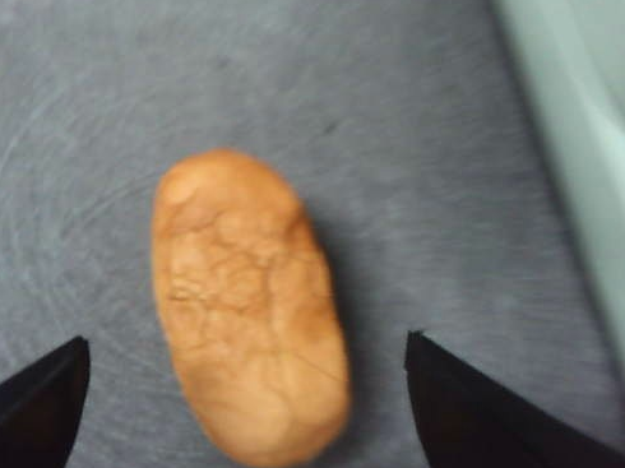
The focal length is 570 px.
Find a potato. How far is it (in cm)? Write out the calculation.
Pixel: (250, 309)
Endpoints: (202, 153), (295, 464)
Apparent size = √((295 - 202)² + (464 - 153)²) = 325 px
True size ≈ 9.1 cm
Distance = focal length · true size / apparent size = 570 · 9.1 / 325 = 16.0 cm
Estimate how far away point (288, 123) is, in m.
0.218
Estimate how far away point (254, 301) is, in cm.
15.5
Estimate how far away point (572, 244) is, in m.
0.205
